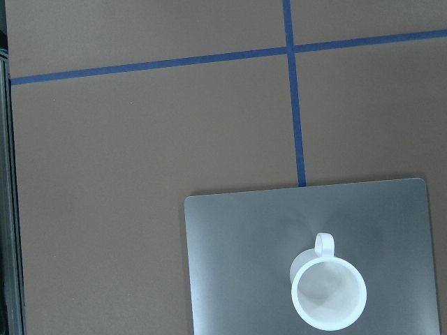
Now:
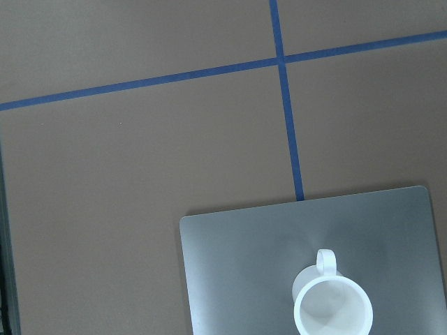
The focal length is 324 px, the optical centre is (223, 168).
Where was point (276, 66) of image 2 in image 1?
[286, 55]
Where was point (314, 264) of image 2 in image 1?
[313, 247]
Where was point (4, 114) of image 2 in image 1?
[16, 89]
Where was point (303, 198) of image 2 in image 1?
[305, 184]
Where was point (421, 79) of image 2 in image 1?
[425, 75]
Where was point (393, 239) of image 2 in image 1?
[389, 227]
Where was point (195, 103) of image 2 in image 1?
[205, 87]
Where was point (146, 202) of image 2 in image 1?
[152, 181]
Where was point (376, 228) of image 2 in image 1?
[373, 216]
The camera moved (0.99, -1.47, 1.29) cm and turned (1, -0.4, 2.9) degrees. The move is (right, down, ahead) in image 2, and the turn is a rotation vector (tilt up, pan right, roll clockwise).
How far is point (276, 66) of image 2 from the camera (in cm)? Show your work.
Match in image 1: (286, 55)
Lens distortion: small
Without the rotation = (286, 55) rotated by (-1, 0.4, -2.9) degrees = (282, 58)
Disparity in y = 58 - 66 = -8 px, too small to triangulate
Estimated depth ≈ 41.5 cm
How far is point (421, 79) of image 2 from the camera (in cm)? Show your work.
Match in image 1: (425, 75)
Lens distortion: small
Without the rotation = (425, 75) rotated by (-1, 0.4, -2.9) degrees = (422, 71)
Disparity in y = 71 - 79 = -8 px, too small to triangulate
Estimated depth ≈ 39.7 cm
